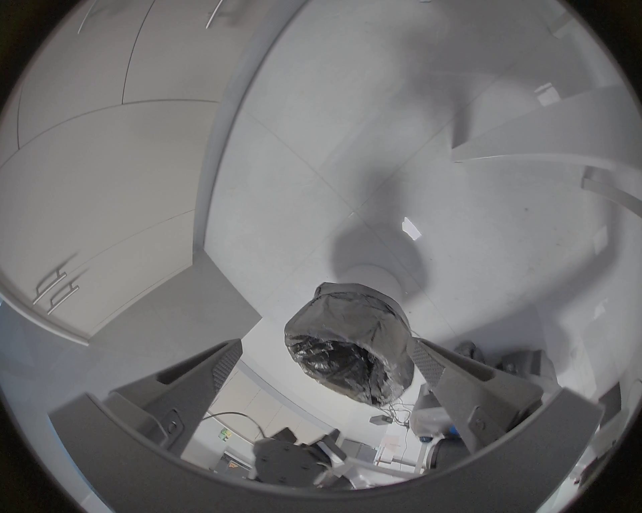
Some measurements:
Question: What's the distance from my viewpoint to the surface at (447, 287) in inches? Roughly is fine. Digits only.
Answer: 15

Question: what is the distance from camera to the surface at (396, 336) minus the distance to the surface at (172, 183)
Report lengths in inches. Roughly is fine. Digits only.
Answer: -4

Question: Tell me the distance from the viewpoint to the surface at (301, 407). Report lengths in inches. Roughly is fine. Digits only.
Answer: 74

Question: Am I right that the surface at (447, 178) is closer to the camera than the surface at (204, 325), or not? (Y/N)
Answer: Y

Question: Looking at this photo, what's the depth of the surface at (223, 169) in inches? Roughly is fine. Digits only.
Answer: 20

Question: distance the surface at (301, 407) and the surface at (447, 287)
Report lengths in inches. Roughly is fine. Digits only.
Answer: 101

